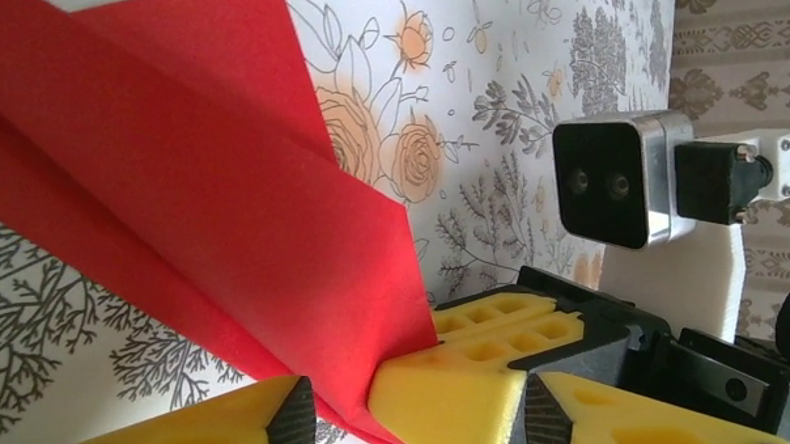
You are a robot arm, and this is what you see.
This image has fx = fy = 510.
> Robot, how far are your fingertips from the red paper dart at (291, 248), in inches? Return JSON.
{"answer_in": 1.6}
